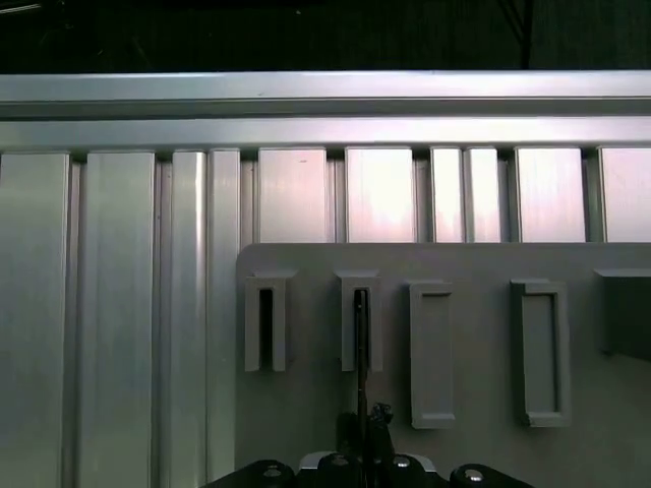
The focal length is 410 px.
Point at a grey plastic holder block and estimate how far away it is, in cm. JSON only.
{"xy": [541, 376], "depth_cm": 16.5}
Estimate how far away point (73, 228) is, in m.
0.180
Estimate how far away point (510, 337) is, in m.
0.173
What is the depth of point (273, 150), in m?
0.182
